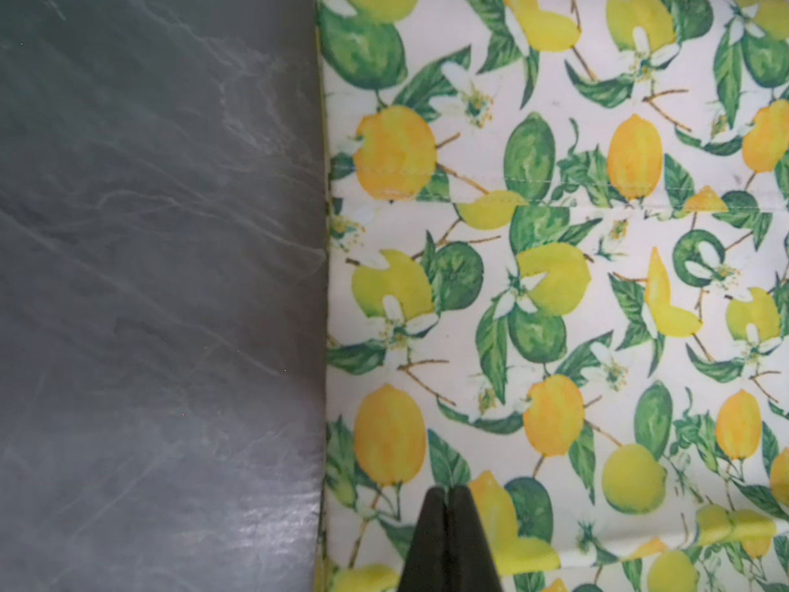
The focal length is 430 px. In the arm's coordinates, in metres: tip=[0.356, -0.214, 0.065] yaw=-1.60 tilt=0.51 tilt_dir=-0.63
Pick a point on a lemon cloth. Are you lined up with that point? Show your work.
Lemon cloth: pixel (649, 286)
Going straight down, the gripper lands at: (414, 452)
Offset right in the picture ≈ 0.083 m
Offset up in the picture ≈ 0.040 m
Picture right, in the arm's axes = (cos(yaw), sin(yaw)) = (cos(-1.60), sin(-1.60)) = (-0.029, -1.000)
Picture up, in the arm's axes = (-sin(yaw), cos(yaw)) = (1.000, -0.029)
Move = offset right × picture right + offset up × picture up = 0.083 × (-0.029, -1.000) + 0.040 × (1.000, -0.029) = (0.038, -0.084) m
New position = tip + move = (0.356, -0.214) + (0.038, -0.084) = (0.394, -0.298) m
Length of the move = √(0.038² + (-0.084)²) = 0.092 m
Lined up (within 0.02 m)? 0.092 ≥ 0.02, so no
